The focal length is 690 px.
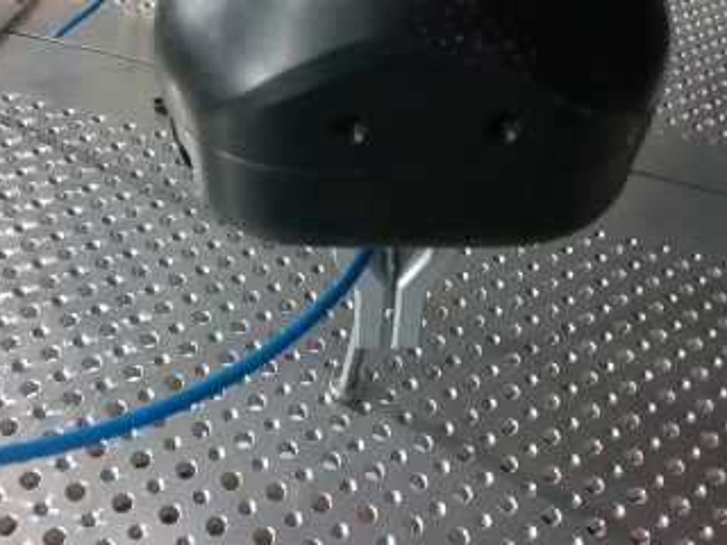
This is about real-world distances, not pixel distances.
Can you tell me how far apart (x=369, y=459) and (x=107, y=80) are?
314 millimetres

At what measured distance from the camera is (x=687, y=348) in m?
0.384

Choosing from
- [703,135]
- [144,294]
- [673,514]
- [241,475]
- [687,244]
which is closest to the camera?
[241,475]

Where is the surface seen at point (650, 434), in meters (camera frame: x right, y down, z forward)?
(0.140, 0.079, 0.343)

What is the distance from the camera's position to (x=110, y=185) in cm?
40.3

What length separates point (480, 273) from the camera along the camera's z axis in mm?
397

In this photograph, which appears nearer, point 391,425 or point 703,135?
point 391,425

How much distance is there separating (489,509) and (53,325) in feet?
0.728

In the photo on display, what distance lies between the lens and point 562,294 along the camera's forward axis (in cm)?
39.6

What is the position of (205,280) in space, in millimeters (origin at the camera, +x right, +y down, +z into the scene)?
(-84, 4, 363)

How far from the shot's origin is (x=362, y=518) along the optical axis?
29.4 centimetres

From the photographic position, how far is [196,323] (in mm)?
344

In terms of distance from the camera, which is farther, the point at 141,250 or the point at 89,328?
the point at 141,250

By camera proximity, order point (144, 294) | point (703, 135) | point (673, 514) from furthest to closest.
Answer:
point (703, 135) → point (144, 294) → point (673, 514)

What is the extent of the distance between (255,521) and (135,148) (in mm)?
246

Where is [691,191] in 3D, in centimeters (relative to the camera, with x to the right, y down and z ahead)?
(22.0, -5.4, 47.7)

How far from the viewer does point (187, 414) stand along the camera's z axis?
31.1 centimetres

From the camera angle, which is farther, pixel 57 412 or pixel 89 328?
pixel 89 328

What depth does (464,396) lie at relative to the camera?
1.117 ft

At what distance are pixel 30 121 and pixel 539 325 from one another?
32.9 centimetres

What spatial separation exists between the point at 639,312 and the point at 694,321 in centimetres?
3.1

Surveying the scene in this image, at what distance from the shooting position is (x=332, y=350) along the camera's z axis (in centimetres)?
34.6

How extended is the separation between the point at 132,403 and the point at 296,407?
0.245 ft
